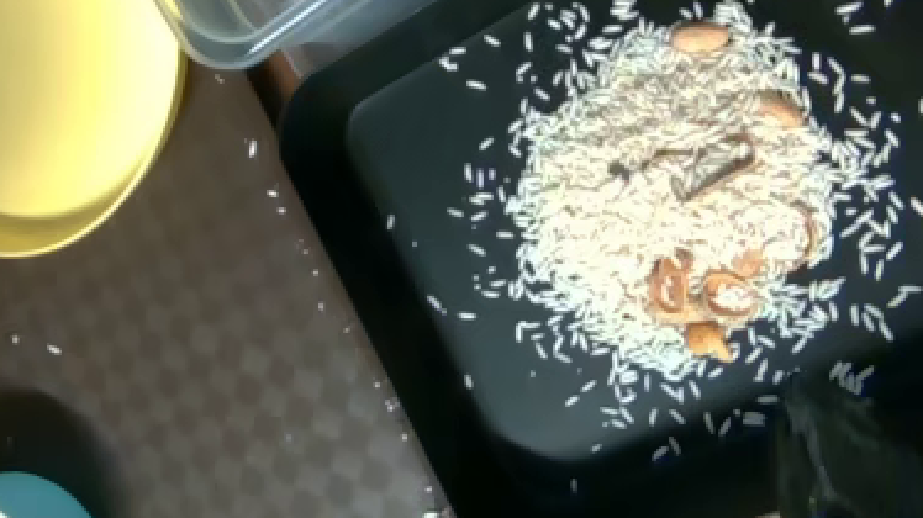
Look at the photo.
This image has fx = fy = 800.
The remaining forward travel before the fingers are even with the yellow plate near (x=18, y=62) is 28.1 cm.
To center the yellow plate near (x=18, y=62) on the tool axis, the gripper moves 16.3 cm left and 4.7 cm down.
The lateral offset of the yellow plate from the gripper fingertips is 16.3 cm left.
